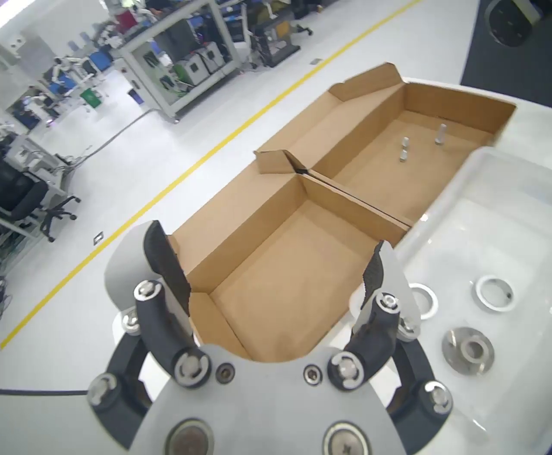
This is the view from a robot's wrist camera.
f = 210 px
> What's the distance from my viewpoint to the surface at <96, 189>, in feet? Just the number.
8.1
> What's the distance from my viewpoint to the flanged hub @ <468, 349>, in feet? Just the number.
0.7
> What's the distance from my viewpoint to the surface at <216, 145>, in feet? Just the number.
6.6
